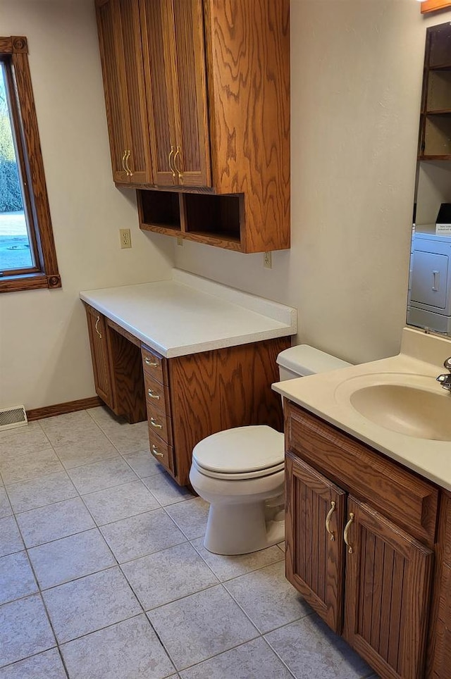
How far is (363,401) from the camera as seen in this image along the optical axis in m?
1.70

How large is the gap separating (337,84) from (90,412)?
7.91ft

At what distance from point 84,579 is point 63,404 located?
1.62 meters

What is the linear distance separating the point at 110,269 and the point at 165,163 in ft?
3.33

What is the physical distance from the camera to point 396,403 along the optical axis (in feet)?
5.68

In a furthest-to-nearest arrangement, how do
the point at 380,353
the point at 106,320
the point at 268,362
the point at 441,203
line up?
the point at 106,320, the point at 268,362, the point at 380,353, the point at 441,203

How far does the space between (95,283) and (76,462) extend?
1124 millimetres

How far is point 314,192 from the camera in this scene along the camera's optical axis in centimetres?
232

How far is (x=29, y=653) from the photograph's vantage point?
5.90 feet

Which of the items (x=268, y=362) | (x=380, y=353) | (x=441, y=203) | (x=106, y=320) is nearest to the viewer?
(x=441, y=203)

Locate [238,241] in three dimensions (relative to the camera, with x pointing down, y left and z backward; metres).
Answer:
(-0.43, -0.06, -2.52)

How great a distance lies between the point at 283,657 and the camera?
5.72ft

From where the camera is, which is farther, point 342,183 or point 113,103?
point 113,103

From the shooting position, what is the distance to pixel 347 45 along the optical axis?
2.01 m

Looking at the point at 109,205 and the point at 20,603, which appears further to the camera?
the point at 109,205

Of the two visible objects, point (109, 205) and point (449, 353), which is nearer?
point (449, 353)

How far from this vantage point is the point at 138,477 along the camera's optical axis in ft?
9.18

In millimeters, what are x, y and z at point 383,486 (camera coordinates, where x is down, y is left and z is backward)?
(355, -382, -1374)

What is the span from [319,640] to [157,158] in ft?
7.13

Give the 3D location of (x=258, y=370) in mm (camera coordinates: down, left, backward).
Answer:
(140, -149, -2590)

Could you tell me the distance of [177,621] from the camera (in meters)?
1.90

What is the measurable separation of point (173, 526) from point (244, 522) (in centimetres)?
37

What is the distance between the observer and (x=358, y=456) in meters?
1.44
